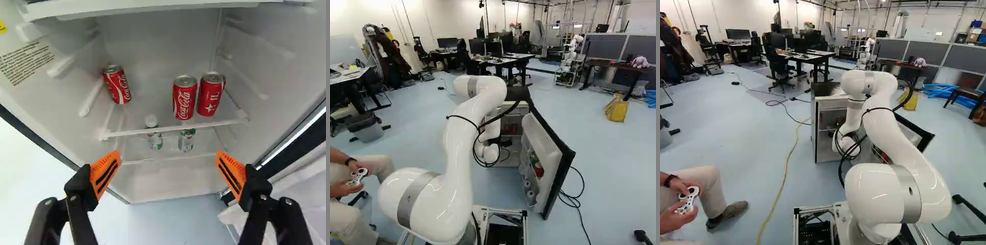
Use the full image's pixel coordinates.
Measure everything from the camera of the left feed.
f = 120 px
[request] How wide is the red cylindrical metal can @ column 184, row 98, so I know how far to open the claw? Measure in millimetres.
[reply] 58 millimetres
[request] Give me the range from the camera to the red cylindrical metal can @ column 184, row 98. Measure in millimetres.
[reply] 281 millimetres
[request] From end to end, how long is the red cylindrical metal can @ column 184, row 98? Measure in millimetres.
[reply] 111 millimetres
